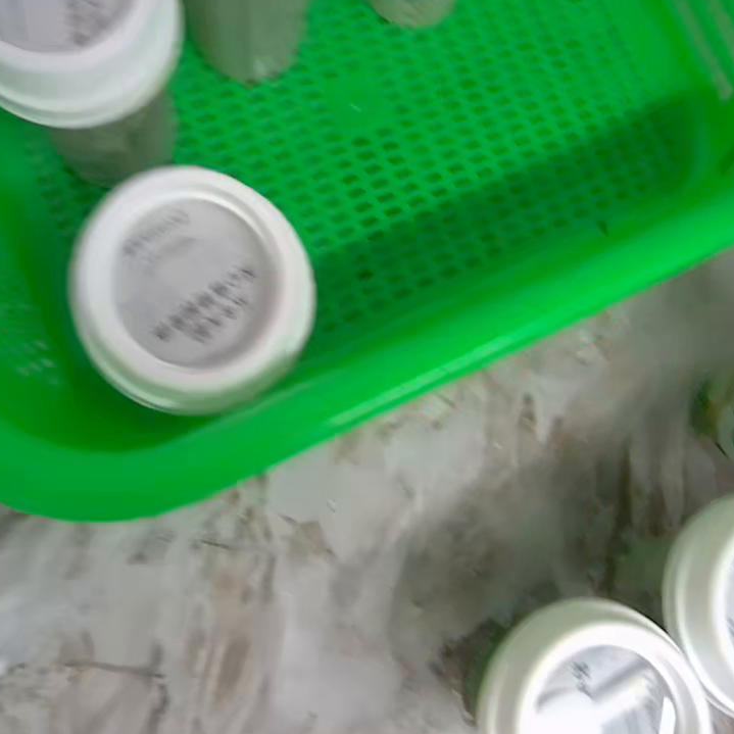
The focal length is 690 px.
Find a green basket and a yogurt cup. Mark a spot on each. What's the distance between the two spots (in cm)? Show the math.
Green basket: pixel (693, 52), depth ≈ 31.5 cm
Yogurt cup: pixel (190, 264), depth ≈ 21.2 cm
Difference across the image ≈ 23.5 cm
Depth difference = 31.5 - 21.2 = 10.3 cm
Distance = sqrt(difference across the image^2 + depth difference^2) = sqrt(23.5^2 + 10.3^2) = 25.7 cm
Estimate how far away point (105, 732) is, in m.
0.258
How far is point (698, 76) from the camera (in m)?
0.317
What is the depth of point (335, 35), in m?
0.305
